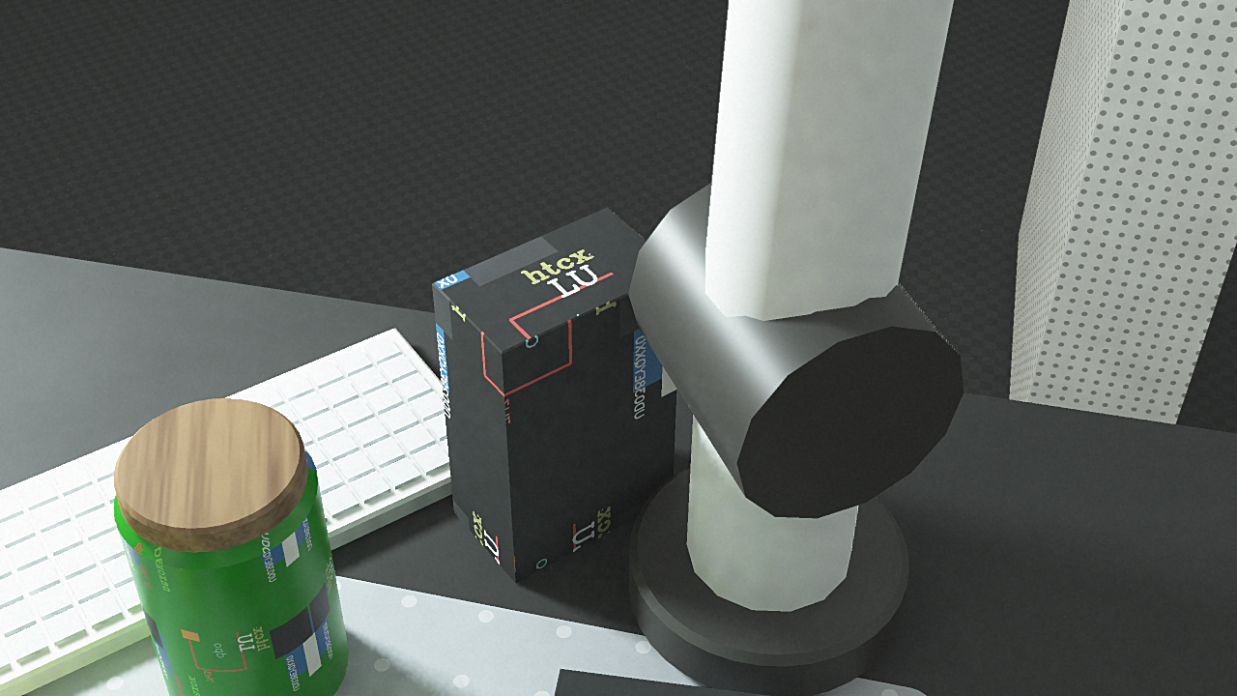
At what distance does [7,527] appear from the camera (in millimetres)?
849

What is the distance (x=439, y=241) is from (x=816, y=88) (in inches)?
77.47

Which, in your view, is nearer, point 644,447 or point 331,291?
point 644,447

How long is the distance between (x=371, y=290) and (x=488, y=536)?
1624 millimetres

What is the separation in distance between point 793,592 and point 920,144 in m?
0.25

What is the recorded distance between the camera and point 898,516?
0.88m

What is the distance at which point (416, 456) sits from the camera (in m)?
0.89

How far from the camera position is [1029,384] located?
2001mm

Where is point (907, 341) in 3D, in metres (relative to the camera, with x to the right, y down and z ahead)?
(0.119, -0.003, 0.659)

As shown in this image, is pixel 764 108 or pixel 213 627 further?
pixel 213 627

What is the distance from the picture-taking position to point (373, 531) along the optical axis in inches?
34.25

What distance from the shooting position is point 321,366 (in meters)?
0.94

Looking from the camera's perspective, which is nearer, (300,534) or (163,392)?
(300,534)

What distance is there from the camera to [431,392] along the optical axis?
3.037 feet

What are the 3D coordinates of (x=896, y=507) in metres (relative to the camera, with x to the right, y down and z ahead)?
(0.153, 0.088, 0.884)

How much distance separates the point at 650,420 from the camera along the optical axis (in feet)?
2.73

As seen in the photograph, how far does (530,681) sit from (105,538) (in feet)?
0.79
